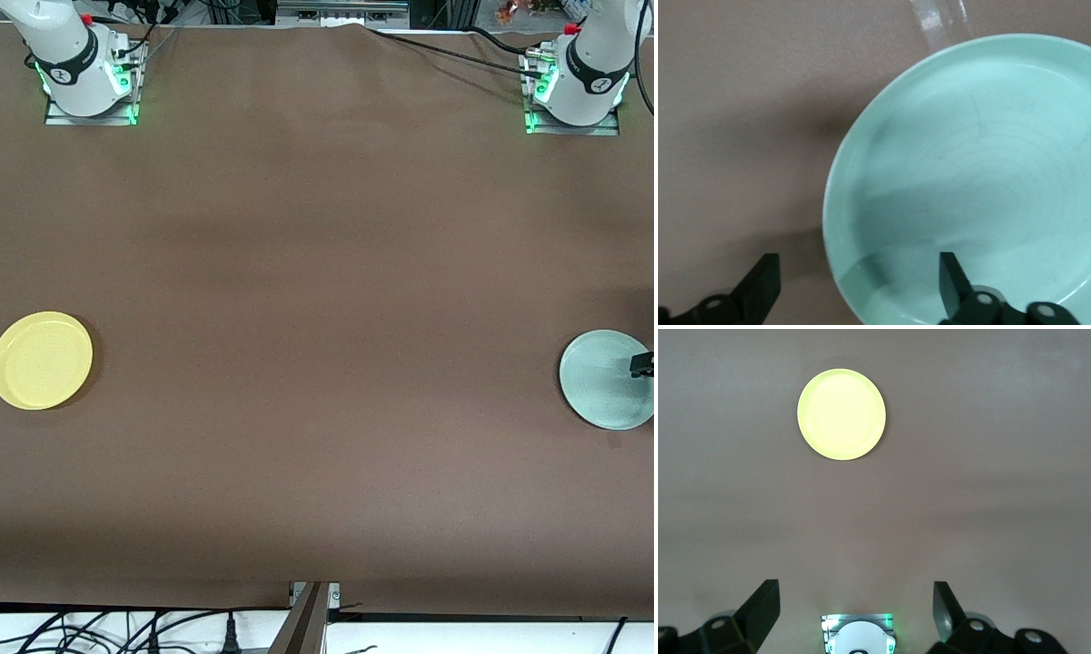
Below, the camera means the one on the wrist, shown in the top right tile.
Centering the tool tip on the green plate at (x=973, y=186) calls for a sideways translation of 6 cm to the right.
